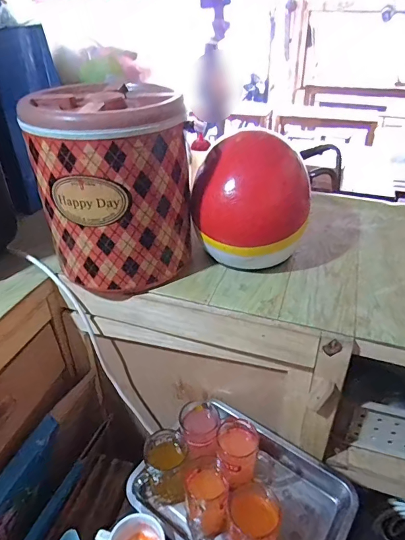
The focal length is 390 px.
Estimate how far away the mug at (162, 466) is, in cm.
69.1
